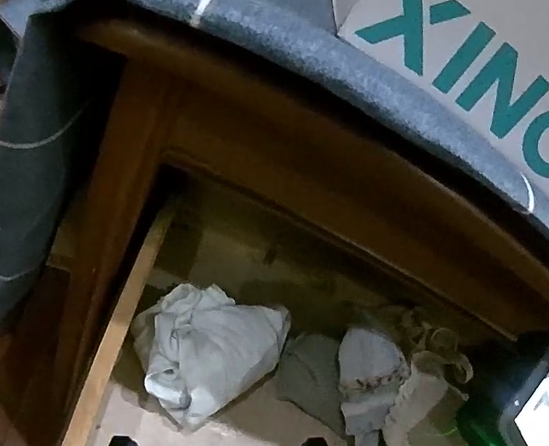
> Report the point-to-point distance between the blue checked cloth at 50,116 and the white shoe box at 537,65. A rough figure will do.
203 millimetres
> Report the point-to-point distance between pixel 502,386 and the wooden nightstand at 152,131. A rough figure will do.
213 millimetres
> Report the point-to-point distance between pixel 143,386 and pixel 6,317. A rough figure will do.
137 millimetres
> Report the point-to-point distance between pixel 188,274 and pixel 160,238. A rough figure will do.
80 millimetres
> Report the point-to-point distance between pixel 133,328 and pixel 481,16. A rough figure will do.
256 millimetres
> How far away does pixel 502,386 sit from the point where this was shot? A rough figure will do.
200 millimetres
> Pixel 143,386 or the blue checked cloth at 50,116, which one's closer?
the blue checked cloth at 50,116
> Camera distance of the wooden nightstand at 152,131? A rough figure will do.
194 millimetres
